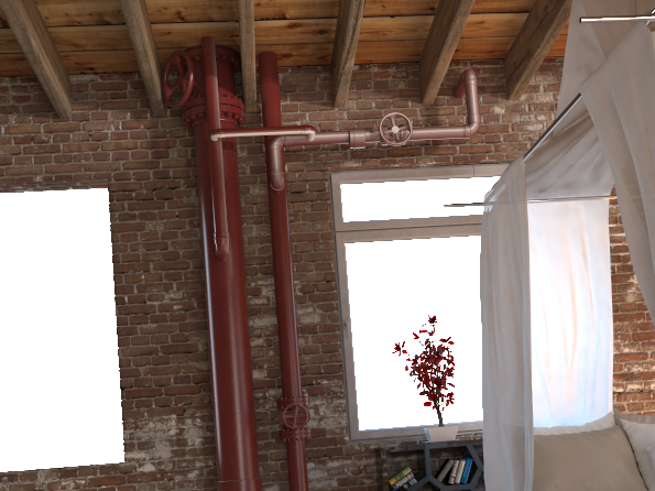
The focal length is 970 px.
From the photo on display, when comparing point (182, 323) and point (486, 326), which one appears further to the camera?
point (182, 323)

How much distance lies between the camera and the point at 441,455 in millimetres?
6150

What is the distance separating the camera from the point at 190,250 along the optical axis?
633 centimetres

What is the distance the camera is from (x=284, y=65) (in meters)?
6.58

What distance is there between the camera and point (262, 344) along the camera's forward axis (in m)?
6.22

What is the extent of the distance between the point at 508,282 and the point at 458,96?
2.29m

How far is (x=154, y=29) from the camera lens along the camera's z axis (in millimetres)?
5994

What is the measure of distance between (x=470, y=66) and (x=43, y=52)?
108 inches

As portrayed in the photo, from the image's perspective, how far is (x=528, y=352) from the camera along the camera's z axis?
4.24 meters

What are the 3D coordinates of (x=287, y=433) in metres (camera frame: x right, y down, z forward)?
(-0.24, 1.14, 5.84)

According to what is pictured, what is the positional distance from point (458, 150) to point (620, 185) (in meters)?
3.28

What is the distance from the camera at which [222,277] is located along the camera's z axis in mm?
5983

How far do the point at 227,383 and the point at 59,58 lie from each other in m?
2.23

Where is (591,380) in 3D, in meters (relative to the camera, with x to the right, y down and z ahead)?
(1.39, 0.70, 5.01)

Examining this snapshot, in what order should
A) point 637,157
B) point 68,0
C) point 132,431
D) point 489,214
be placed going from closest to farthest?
1. point 637,157
2. point 489,214
3. point 68,0
4. point 132,431

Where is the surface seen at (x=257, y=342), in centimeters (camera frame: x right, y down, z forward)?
(-45, 62, 623)

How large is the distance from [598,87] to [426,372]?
2846 mm

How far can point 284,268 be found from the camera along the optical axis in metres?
6.09

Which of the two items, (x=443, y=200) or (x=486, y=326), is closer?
(x=486, y=326)

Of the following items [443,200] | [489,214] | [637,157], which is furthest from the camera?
[443,200]

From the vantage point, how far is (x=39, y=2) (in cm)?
562

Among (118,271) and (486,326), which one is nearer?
(486,326)

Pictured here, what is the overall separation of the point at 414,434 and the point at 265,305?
1282 mm
